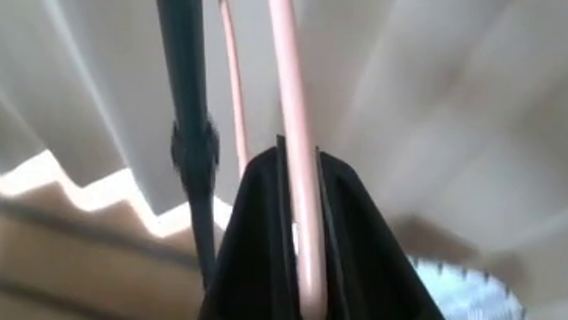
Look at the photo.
Operator: Camera-to-pixel <384, 56> range in inches? Roughly is fine. Reply in plain English.
Robot: It's 18 in away.
Operator: At what distance from the camera does pixel <464, 281> appear in inches? Roughly is fine. Reply in plain English.
Robot: Its depth is about 28 in.
Operator: Pixel <531, 270> or pixel <203, 138>, which one's closer? Reply in plain English.
Robot: Pixel <203, 138> is closest.
Operator: Tell me if pixel <447, 27> is farther away than pixel <195, 114>.
Robot: Yes.
Operator: Q: distance between pixel <464, 281> and pixel <531, 270> in inches? Roughly is fine. Reply in plain English.
Robot: They're about 6 in apart.
